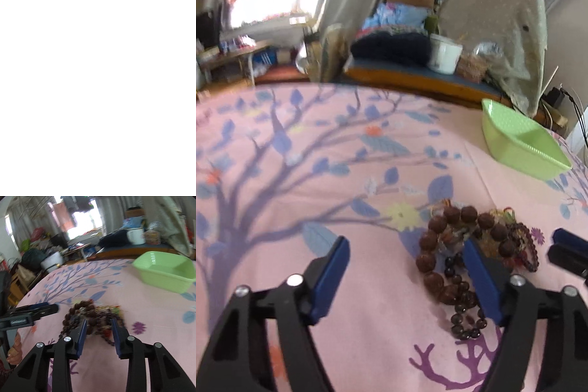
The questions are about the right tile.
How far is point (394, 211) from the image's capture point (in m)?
0.188

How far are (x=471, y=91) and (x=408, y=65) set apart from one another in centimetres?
16.2

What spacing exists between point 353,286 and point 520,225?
178mm

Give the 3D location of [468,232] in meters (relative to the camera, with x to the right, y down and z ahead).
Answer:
(0.069, 0.034, 0.170)

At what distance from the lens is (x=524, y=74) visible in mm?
352

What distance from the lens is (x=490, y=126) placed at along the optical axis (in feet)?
0.882

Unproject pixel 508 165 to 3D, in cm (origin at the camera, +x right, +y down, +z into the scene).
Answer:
(18.3, -4.8, 27.5)

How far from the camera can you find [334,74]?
2.928 feet

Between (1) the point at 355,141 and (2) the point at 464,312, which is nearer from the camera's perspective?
(2) the point at 464,312

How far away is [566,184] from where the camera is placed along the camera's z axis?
0.955ft

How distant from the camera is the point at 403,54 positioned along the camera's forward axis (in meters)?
0.365

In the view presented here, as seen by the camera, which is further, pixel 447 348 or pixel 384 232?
pixel 384 232

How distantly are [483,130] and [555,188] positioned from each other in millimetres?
177

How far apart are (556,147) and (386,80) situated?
0.376m

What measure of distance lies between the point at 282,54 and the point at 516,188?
191.0cm

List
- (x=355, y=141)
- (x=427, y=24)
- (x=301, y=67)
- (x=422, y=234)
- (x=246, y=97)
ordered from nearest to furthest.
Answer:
(x=422, y=234) < (x=355, y=141) < (x=246, y=97) < (x=427, y=24) < (x=301, y=67)

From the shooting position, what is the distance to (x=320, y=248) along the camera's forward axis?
0.152 metres

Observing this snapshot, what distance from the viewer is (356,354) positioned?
10.6cm

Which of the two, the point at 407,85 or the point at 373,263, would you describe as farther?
the point at 407,85

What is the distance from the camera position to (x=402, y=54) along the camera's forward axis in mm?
367

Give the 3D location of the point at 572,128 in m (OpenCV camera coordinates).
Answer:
(0.583, -0.220, 0.421)

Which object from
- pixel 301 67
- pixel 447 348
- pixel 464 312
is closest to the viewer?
pixel 447 348

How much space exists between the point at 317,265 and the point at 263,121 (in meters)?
0.273
